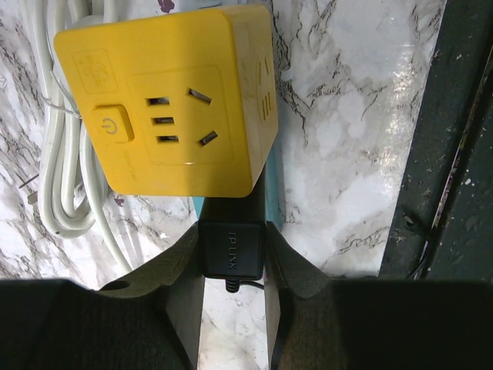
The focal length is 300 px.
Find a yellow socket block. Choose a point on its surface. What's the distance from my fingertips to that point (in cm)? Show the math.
Where the fingertips would meet: pixel (235, 227), depth ≈ 14.9 cm
Yellow socket block: pixel (173, 90), depth ≈ 9.1 cm
Ahead = object depth − fingertip depth = 9.1 − 14.9 = -5.8 cm
Right of the fingertips ≈ -1.6 cm
Down from the fingertips ≈ -4.8 cm
Total distance = √(ahead² + right² + down²) = √((-5.8)² + (-1.6)² + (-4.8)²) = 7.7 cm
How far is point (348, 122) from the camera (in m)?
0.176
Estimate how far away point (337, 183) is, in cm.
19.8
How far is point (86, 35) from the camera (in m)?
0.088
